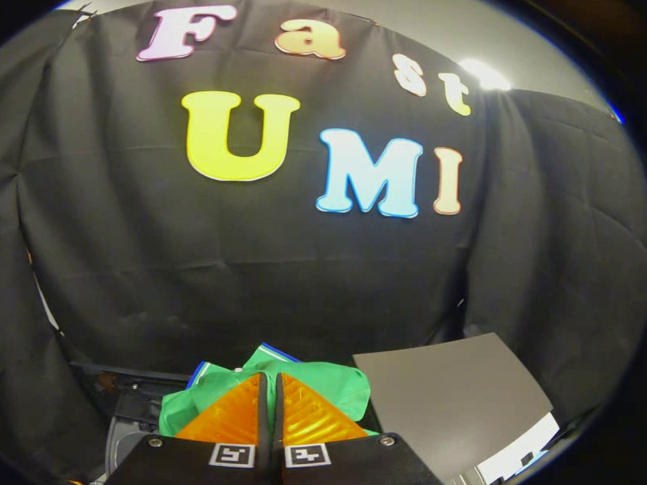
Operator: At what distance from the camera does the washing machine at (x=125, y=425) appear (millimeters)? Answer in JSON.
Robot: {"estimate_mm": 276}
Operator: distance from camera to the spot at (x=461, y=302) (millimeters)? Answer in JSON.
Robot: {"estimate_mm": 1117}
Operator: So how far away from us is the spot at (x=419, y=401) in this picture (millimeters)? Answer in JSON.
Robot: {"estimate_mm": 313}
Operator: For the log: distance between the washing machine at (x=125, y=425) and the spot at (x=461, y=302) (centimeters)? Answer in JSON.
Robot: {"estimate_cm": 135.9}
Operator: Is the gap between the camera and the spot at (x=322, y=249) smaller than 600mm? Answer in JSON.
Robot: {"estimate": false}
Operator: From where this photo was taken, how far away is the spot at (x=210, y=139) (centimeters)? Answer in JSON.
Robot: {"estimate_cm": 64.8}
